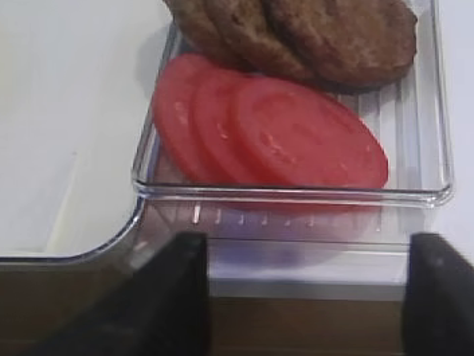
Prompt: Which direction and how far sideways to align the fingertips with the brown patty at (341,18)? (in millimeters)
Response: right by 19 mm

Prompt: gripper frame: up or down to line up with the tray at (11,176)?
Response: down

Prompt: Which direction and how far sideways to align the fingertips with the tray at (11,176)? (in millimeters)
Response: left by 149 mm

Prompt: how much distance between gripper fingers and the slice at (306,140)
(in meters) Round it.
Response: 0.19 m

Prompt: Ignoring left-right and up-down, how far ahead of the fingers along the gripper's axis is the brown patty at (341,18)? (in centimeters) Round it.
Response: 25 cm

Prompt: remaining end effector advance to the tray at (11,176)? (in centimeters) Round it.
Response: 21 cm

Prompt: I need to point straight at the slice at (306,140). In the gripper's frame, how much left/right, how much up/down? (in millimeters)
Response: right by 1 mm, down by 34 mm

